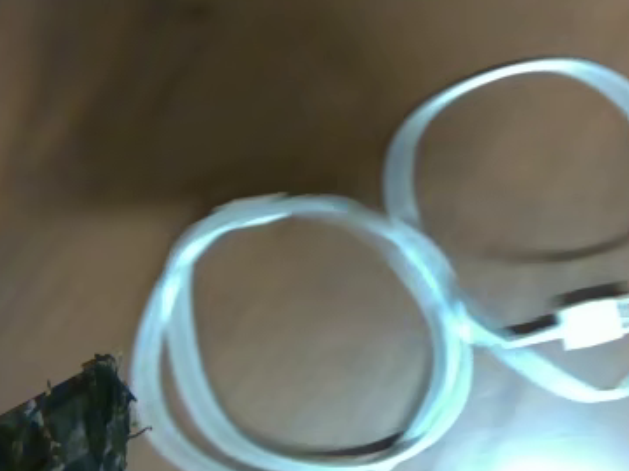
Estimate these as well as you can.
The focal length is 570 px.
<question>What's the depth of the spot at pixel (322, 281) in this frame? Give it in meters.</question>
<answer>Around 0.179m.</answer>
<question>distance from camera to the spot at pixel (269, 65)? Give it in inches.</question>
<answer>About 6.9in.</answer>
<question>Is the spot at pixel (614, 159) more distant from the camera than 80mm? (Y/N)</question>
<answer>Y</answer>
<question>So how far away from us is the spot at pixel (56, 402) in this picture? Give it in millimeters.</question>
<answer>Looks like 89mm.</answer>
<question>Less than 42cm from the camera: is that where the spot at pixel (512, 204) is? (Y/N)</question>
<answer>Y</answer>
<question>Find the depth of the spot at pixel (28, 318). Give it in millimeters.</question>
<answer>I'd say 182mm.</answer>
